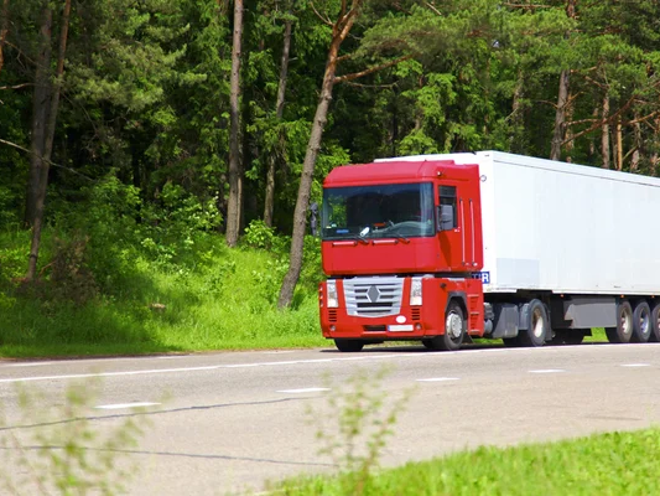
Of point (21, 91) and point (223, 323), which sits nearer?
point (223, 323)

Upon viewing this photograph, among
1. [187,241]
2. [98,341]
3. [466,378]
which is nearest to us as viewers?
[466,378]

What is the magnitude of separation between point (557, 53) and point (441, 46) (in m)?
14.9

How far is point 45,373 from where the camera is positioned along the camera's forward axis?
1787cm

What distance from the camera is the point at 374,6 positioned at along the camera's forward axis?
3359 cm

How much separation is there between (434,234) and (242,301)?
10.2 m

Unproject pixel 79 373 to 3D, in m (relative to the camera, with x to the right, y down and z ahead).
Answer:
(-3.25, 1.64, 17.89)

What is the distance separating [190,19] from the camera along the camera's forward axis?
4775 centimetres

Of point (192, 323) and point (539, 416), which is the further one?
point (192, 323)

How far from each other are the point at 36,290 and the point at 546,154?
41.9 metres

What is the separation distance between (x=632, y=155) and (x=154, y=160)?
28.3 metres

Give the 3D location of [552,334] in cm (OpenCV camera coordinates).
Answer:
(497, 192, 3058)

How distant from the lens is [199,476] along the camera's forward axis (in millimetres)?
8646

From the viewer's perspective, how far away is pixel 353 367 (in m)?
19.4

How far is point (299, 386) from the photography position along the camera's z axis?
52.2 feet

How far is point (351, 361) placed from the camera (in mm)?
21045

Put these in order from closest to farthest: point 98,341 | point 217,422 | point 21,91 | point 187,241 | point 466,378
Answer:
point 217,422 < point 466,378 < point 98,341 < point 187,241 < point 21,91

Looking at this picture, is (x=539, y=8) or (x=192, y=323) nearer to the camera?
(x=192, y=323)

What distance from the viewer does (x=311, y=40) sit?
5100 cm

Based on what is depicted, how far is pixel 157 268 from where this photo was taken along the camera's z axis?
34.8 meters

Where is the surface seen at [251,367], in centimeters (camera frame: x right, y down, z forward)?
(-110, 169, 1946)

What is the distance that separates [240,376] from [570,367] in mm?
5275

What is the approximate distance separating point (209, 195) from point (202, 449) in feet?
126
